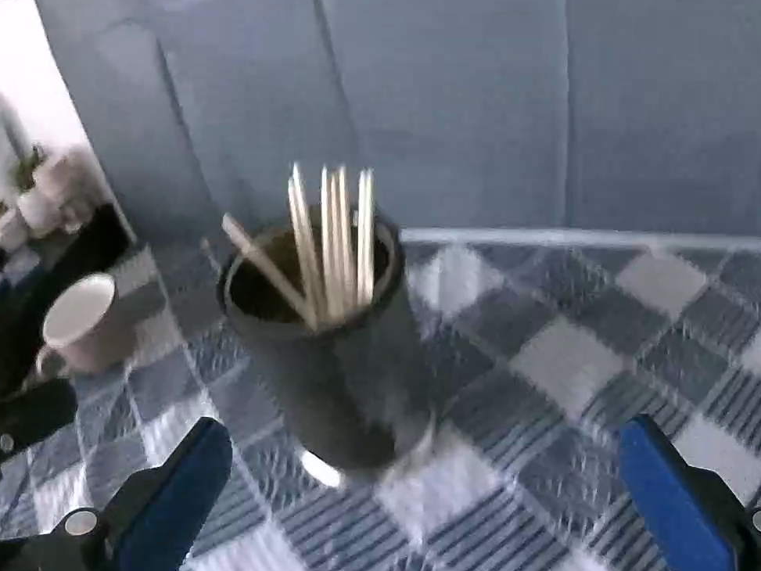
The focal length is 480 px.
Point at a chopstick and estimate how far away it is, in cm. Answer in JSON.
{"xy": [299, 307], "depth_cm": 29.5}
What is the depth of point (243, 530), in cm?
30.4
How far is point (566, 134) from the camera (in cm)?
40.9
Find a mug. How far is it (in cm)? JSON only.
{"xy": [77, 318], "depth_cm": 43.3}
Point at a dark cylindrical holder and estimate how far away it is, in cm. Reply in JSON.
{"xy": [351, 393], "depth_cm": 25.7}
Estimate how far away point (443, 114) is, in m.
0.420
